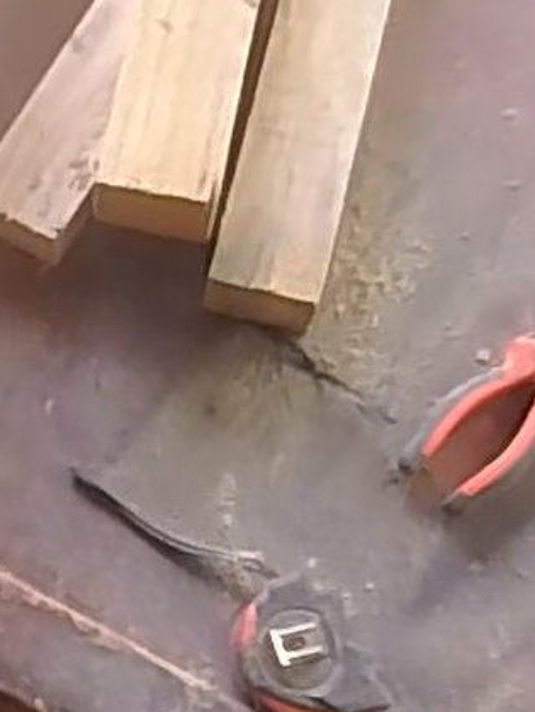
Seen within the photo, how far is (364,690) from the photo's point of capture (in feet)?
2.07

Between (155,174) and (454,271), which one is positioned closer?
(155,174)

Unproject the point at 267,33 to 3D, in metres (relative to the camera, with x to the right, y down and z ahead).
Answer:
(-0.001, -0.184, 0.761)

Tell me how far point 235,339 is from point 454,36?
9.69 inches

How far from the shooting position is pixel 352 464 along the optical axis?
2.333 feet

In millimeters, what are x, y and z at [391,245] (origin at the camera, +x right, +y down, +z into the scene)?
(72, -64, 767)

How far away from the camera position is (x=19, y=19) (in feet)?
2.61

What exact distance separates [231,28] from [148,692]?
36.5cm

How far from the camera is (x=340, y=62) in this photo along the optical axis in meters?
0.76

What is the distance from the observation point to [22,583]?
645 millimetres

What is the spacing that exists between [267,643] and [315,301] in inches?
7.60

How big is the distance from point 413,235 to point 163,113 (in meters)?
0.17

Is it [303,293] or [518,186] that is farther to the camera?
[518,186]

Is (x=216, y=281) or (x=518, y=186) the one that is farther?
(x=518, y=186)

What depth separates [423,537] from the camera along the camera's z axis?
69.9 centimetres

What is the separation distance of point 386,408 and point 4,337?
22.2 cm

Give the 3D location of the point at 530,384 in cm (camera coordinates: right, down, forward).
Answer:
(14.6, 1.7, 72.5)

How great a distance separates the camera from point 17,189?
2.333ft

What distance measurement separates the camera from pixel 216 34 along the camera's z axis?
718 mm

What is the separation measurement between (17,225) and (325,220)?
170 mm

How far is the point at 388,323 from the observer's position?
2.446 feet
